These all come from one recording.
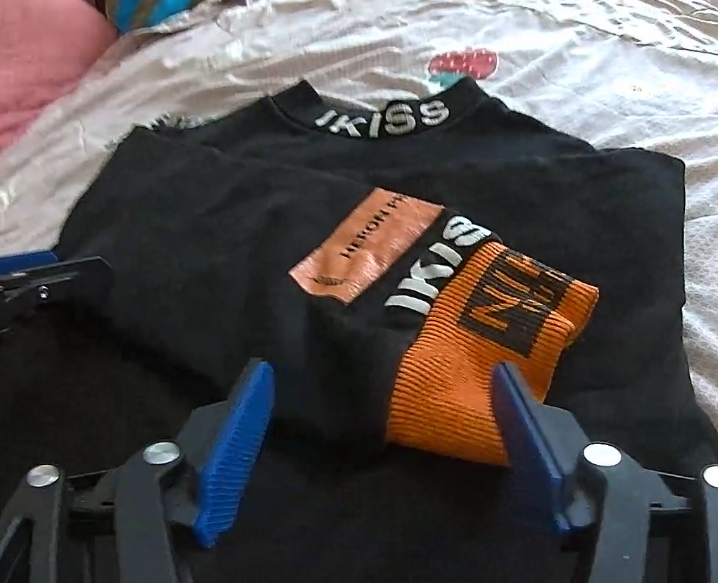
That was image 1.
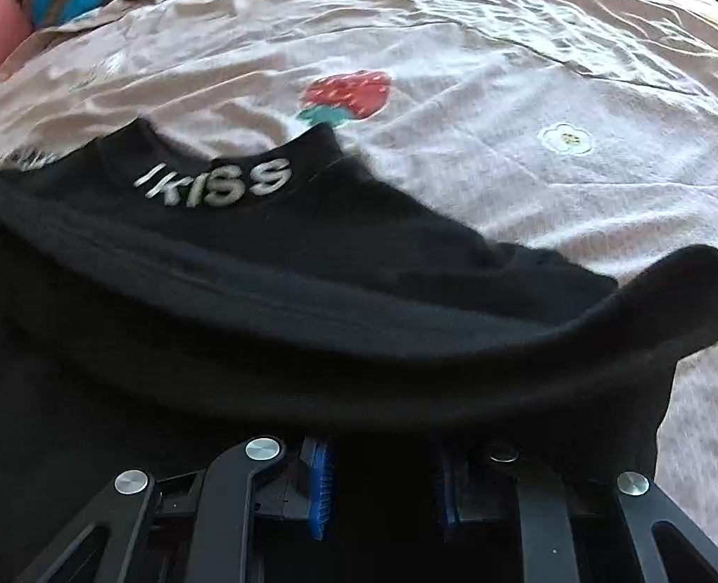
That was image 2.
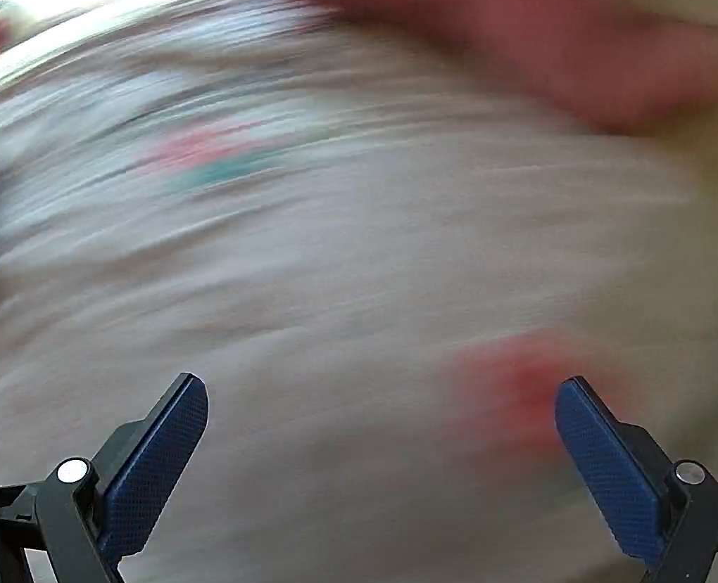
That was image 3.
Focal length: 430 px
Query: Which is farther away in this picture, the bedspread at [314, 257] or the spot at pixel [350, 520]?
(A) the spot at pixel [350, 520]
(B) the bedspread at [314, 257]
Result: B
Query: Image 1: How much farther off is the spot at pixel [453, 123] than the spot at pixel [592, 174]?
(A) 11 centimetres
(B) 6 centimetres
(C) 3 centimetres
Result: B
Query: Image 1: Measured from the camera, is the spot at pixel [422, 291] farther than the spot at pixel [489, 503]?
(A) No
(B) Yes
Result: B
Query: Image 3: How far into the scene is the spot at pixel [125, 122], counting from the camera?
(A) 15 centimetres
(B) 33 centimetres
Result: B
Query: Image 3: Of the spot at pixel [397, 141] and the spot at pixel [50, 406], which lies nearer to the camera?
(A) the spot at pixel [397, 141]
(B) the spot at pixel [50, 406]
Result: B
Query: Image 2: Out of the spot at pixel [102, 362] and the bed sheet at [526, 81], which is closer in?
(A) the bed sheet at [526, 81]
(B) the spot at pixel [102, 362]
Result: B
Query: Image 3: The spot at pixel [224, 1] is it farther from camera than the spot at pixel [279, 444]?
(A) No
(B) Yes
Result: B
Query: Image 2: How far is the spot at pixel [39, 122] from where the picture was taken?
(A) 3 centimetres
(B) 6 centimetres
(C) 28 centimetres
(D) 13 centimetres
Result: C
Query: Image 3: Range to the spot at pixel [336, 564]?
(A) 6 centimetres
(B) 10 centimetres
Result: B
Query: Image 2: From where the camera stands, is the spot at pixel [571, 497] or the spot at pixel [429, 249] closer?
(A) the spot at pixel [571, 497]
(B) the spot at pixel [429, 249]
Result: A
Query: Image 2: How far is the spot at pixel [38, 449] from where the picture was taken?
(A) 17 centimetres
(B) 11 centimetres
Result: B
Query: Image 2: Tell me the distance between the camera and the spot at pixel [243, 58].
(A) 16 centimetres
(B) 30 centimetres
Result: B
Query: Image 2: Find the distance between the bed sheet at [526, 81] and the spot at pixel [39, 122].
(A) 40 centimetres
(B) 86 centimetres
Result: A
